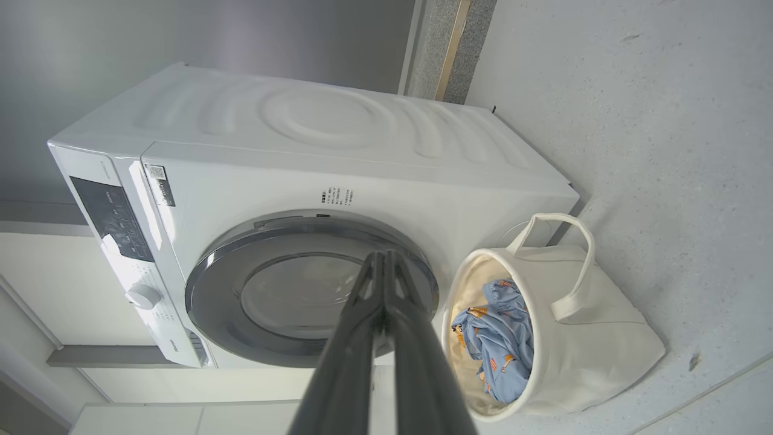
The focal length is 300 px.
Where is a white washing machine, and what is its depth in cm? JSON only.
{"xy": [248, 177], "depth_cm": 41.9}
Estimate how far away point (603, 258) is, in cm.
50.5
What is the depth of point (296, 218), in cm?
44.7
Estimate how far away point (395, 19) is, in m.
1.109
